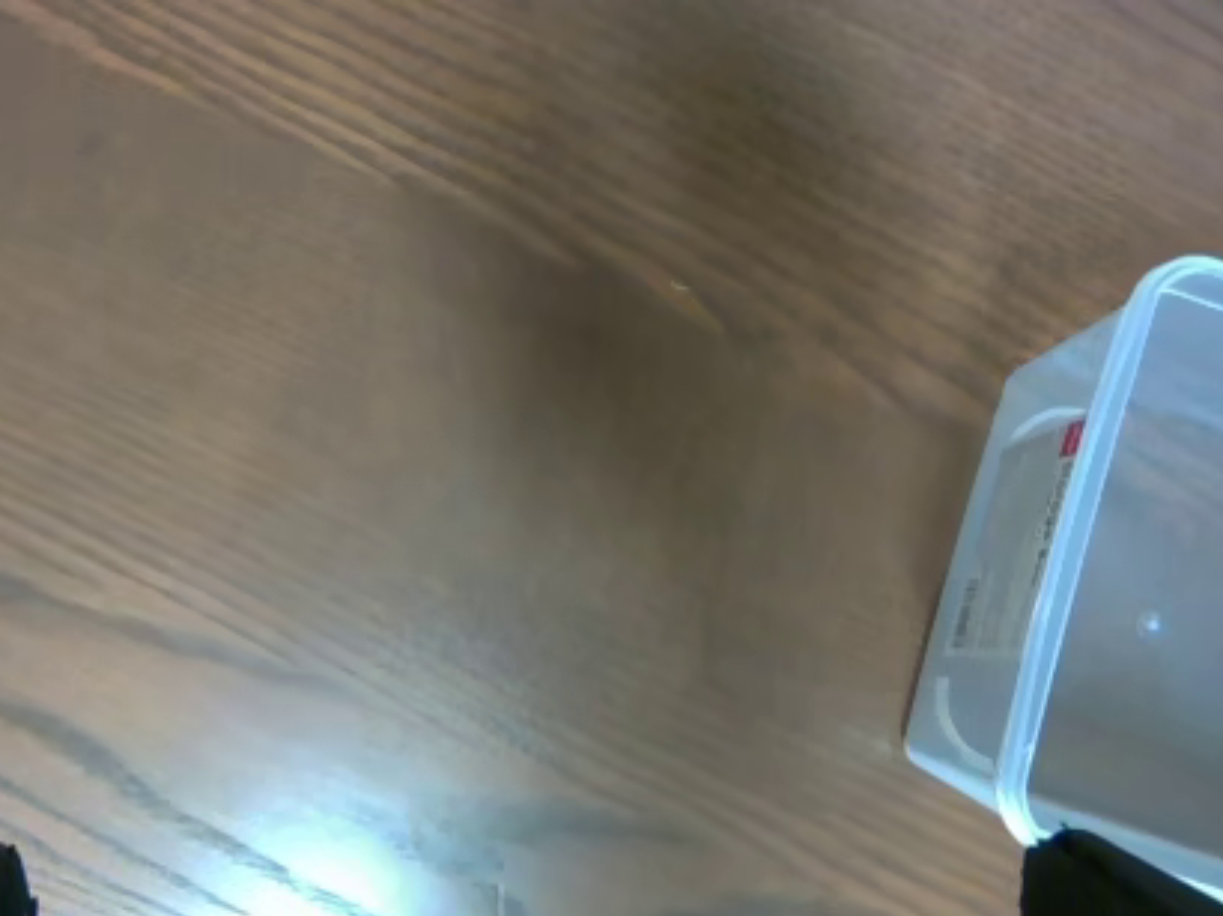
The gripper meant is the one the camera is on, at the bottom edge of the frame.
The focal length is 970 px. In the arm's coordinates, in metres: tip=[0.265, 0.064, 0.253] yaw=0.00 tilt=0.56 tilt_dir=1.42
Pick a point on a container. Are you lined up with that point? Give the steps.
Container: pixel (1212, 687)
Going straight down, the gripper lands at: (488, 696)
Error right in the image ≈ 0.288 m
Error up in the image ≈ 0.004 m
Image right, in the arm's axes = (cos(yaw), sin(yaw)) = (cos(0.00), sin(0.00)) = (1.000, 0.000)
Image up, in the arm's axes = (-sin(yaw), cos(yaw)) = (0.000, 1.000)
Move = error right × image right + error up × image up = 0.288 × (1.000, 0.000) + 0.004 × (0.000, 1.000) = (0.288, 0.004) m
New position = tip + move = (0.265, 0.064) + (0.288, 0.004) = (0.553, 0.068) m
Length of the move = √(0.288² + 0.004²) = 0.288 m
Lined up (within 0.02 m)? 0.288 ≥ 0.02, so no
